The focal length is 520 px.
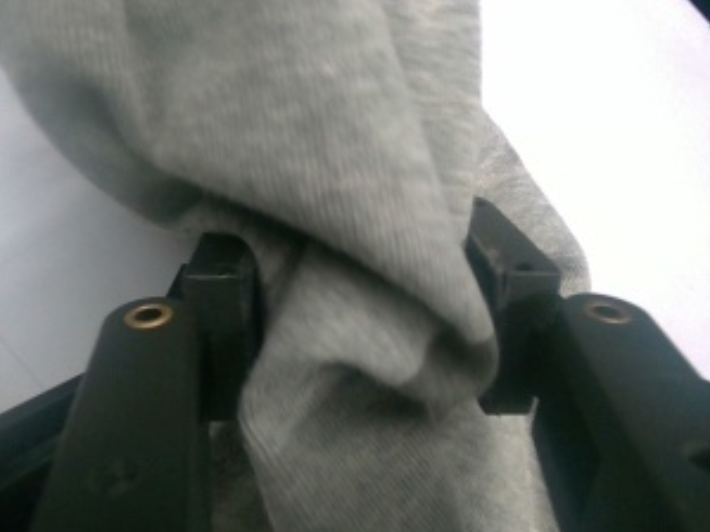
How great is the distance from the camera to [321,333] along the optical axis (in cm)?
8.2

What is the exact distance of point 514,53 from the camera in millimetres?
260

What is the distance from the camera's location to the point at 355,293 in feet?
0.270

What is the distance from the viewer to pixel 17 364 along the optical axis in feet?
0.468

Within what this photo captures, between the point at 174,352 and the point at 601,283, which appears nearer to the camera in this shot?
the point at 174,352

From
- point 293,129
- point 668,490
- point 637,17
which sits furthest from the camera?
point 637,17

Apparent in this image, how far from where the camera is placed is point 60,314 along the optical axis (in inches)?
5.93

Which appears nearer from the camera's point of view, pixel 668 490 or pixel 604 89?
pixel 668 490

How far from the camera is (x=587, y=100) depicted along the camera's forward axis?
0.268 m

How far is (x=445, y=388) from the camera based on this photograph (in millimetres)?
85

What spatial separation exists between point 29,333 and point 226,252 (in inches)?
3.74

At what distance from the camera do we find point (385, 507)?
0.086m

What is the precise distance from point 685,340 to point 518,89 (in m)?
0.139

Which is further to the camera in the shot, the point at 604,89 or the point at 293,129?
the point at 604,89

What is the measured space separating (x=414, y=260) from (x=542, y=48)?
0.238 meters

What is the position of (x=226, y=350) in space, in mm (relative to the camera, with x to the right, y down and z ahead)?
(-21, 14, 84)

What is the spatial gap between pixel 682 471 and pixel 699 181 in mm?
276

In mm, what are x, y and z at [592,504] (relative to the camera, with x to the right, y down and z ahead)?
(28, 28, 62)

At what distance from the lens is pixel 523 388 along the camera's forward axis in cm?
8.7

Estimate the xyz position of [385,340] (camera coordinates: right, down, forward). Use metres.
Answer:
(0.005, 0.012, 0.081)

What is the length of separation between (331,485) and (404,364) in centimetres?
2.3

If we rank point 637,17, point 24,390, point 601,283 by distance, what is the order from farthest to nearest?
point 637,17
point 601,283
point 24,390
